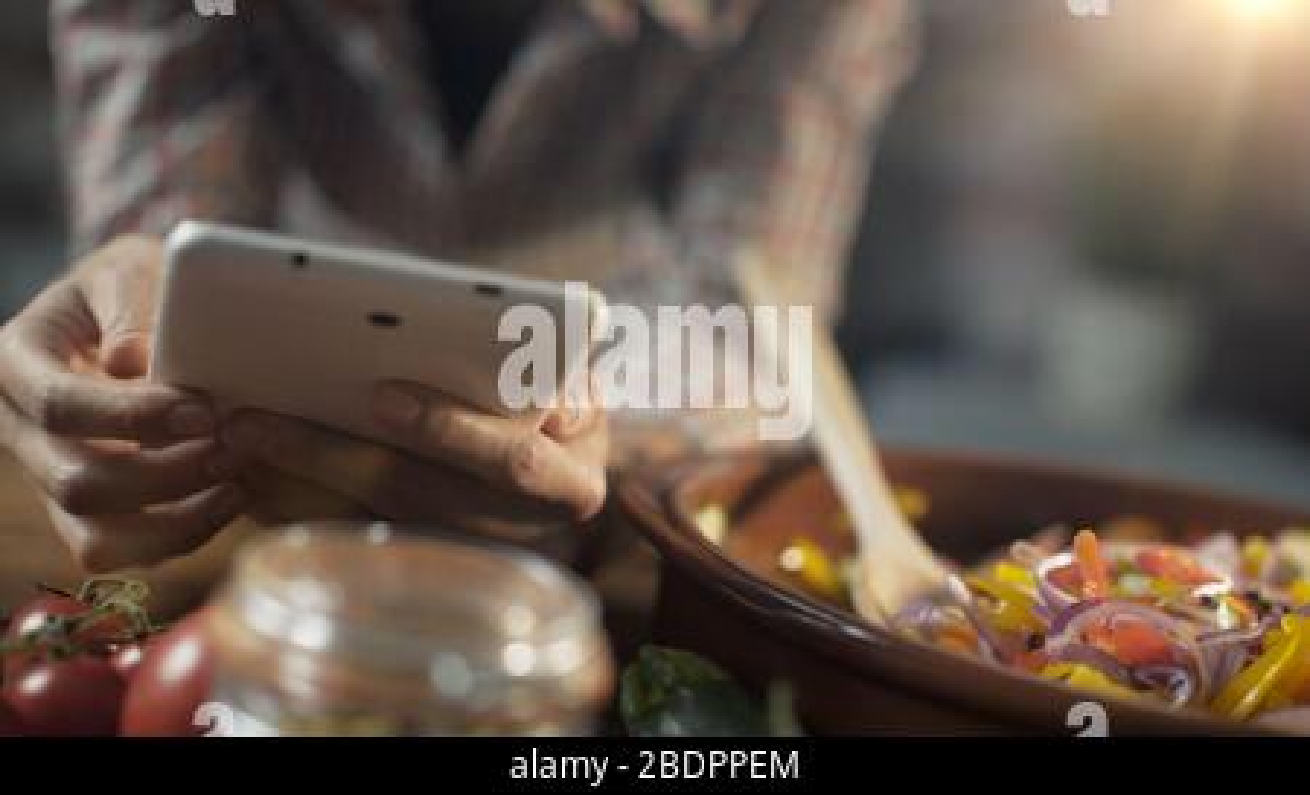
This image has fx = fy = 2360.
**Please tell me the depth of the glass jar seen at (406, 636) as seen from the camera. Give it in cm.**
61.7 cm

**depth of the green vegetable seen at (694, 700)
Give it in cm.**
75.9 cm

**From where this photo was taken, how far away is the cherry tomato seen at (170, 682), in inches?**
27.6 in

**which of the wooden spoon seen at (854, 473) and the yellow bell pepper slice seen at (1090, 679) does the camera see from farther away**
the wooden spoon

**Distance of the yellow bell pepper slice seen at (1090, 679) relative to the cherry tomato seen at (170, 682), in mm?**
291 mm

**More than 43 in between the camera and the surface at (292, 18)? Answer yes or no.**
yes

